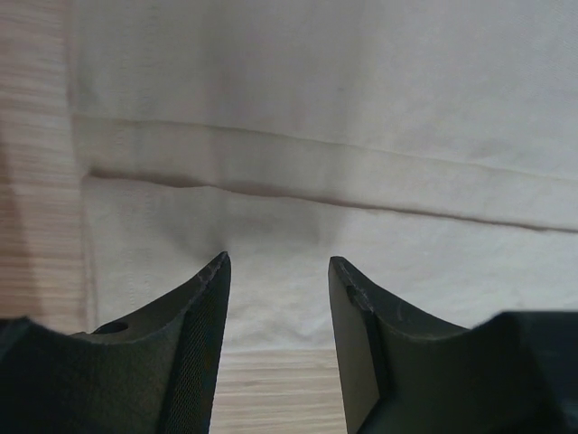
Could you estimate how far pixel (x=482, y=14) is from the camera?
12.3 centimetres
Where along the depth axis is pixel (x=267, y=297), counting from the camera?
18.2 centimetres
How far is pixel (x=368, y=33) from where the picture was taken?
12.1 centimetres
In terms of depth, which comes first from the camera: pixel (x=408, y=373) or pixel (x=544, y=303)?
pixel (x=408, y=373)
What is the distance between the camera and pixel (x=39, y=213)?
13.7 centimetres
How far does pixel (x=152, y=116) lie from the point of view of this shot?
12.4 centimetres
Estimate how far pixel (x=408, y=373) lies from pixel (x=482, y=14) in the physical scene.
12.7 centimetres
